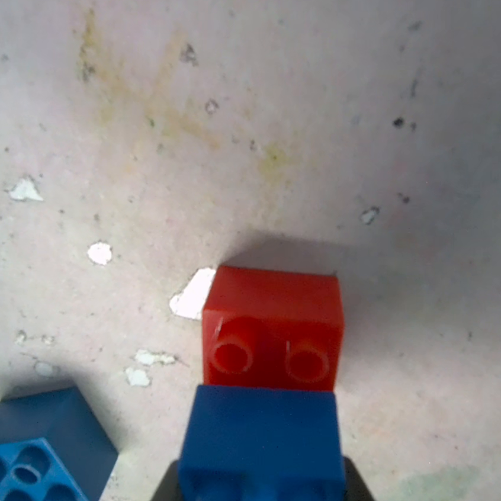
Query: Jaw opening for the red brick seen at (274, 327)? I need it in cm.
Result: Around 3.1 cm.
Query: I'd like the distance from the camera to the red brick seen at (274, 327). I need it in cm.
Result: Around 8.6 cm.
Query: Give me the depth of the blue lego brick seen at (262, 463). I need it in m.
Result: Around 0.075 m.
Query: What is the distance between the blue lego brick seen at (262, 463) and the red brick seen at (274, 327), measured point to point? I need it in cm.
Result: Around 2.5 cm.
